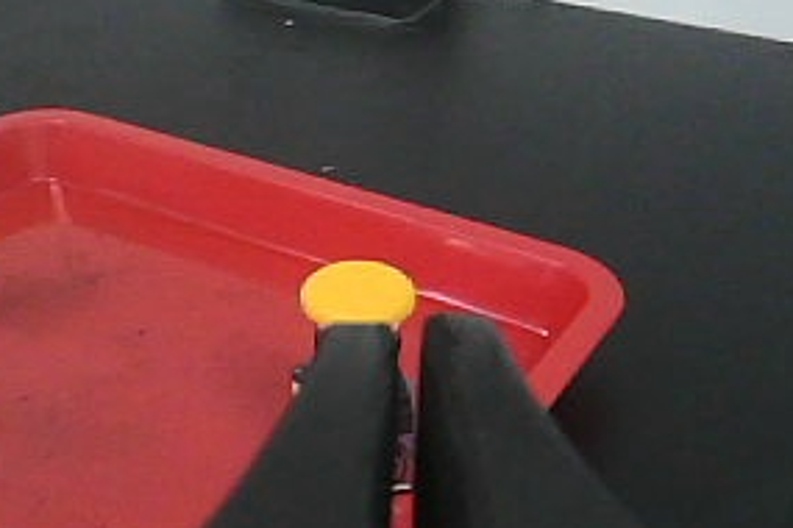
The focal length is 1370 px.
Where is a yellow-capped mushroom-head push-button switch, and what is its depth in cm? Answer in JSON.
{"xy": [346, 290], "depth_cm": 45.4}
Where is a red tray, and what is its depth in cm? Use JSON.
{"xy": [57, 443], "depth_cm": 49.5}
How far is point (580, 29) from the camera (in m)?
0.918
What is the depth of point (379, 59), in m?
0.857
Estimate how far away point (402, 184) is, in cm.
70.0
